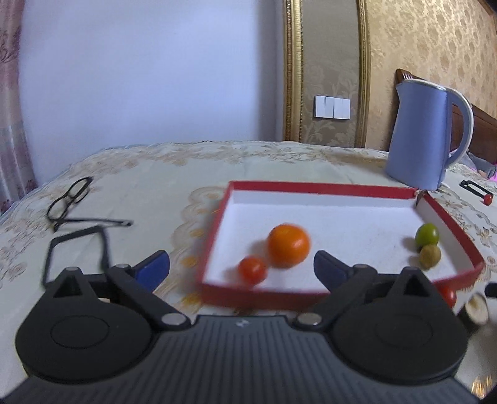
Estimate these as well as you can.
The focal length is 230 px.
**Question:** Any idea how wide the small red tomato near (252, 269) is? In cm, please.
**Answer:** About 2.6cm

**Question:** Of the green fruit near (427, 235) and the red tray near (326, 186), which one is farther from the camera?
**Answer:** The red tray

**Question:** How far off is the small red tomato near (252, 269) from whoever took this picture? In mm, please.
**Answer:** About 190mm

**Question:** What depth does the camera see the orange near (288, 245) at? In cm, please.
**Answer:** About 20.7cm

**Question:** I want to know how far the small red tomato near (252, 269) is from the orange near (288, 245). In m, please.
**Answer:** About 0.042m

